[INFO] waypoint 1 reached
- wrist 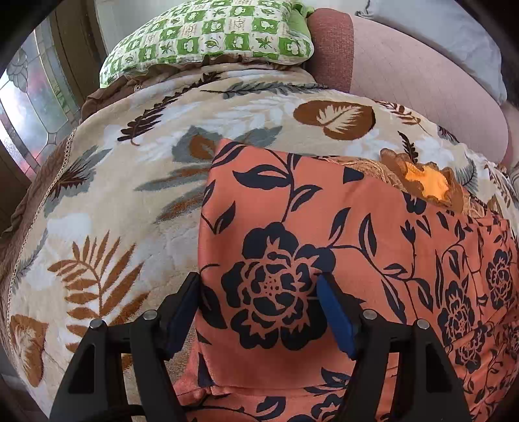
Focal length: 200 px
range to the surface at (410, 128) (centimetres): 24.9
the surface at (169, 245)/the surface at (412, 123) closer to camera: surface at (169, 245)
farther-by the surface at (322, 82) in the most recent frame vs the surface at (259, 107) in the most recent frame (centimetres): 10.0
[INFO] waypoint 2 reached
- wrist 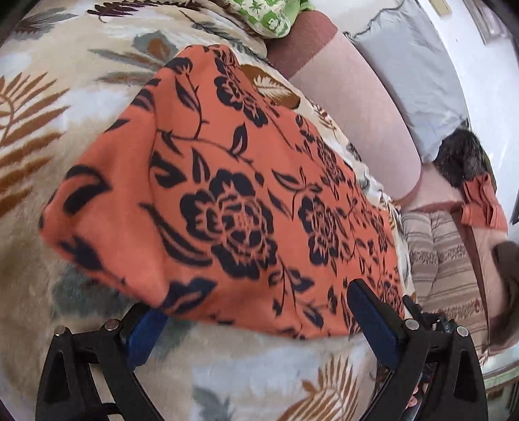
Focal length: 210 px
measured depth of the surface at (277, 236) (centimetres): 15.6
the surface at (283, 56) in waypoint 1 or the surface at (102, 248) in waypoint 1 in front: surface at (102, 248) in waypoint 1
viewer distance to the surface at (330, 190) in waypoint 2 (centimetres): 25.6
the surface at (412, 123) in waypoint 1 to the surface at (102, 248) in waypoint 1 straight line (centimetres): 50.7
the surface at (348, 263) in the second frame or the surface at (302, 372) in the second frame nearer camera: surface at (302, 372) in the second frame
